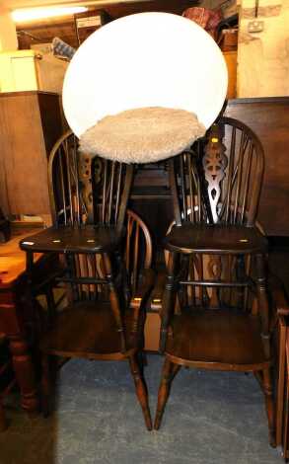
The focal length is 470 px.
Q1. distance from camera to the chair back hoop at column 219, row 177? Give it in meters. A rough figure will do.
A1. 1.88

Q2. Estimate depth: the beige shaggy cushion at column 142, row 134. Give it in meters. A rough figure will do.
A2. 1.64

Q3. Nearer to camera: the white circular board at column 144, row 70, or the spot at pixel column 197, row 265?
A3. white circular board at column 144, row 70

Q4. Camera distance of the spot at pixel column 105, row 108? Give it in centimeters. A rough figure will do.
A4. 172

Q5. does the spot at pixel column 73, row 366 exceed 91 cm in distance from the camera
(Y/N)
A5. Y

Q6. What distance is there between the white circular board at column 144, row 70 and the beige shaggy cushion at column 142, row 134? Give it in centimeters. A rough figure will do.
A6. 23

